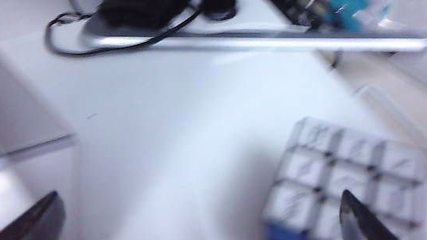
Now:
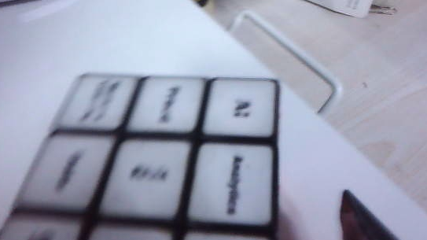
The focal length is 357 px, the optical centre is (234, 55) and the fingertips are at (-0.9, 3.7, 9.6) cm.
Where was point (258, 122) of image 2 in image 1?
[414, 171]
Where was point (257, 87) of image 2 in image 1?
[413, 151]
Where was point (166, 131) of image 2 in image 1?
[359, 162]
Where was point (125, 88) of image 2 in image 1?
[331, 132]
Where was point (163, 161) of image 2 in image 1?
[360, 177]
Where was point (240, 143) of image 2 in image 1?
[403, 180]
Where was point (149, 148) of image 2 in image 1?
[351, 168]
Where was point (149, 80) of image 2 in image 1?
[346, 131]
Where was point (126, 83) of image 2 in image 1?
[331, 129]
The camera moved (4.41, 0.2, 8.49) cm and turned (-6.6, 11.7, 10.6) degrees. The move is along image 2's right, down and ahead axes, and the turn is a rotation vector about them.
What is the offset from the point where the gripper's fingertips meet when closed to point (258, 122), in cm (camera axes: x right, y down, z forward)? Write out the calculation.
Match in image 1: (414, 171)
Lens distortion: small
Corrected for the turn = (414, 171) rotated by (6.6, -11.7, -10.6) degrees = (340, 95)
Parallax in x = 340 − 258 = 82 px
Pixels from centre = 340 − 234 = 106 px
Depth = (focal length × move right − pixels from centre × move ahead) / parallax = (357 × 4.41 − 106 × 8.49) / 82 = (1574.37 − 899.94) / 82 = 674.43 / 82 = 8.2 cm
Right of the camera = (x − centre x) × depth / focal length = (258 − 234) × 8.2 / 357 = 0.6 cm
Down from the camera = (y − centre y) × depth / focal length = (122 − 55) × 8.2 / 357 = 1.5 cm
From the fingertips = (right, down, depth) − fingertips = (0.6, 1.5, 8.2) − (-0.9, 3.7, 9.6) = (1.5, -2.2, -1.4) cm
Between the fingers? no
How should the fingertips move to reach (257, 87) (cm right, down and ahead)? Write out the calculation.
Match in image 1: (413, 151)
Lens distortion: small
Corrected for the turn = (413, 151) rotated by (6.6, -11.7, -10.6) degrees = (336, 78)
Parallax in x = 336 − 257 = 79 px
Pixels from centre = 336 − 234 = 102 px
Depth = (focal length × move right − pixels from centre × move ahead) / parallax = (357 × 4.41 − 102 × 8.49) / 79 = (1574.37 − 865.98) / 79 = 708.39 / 79 = 9.0 cm
Right of the camera = (x − centre x) × depth / focal length = (257 − 234) × 9.0 / 357 = 0.6 cm
Down from the camera = (y − centre y) × depth / focal length = (87 − 55) × 9.0 / 357 = 0.8 cm
From the fingertips = (right, down, depth) − fingertips = (0.6, 0.8, 9.0) − (-0.9, 3.7, 9.6) = (1.5, -2.9, -0.6) cm
Between the fingers? no
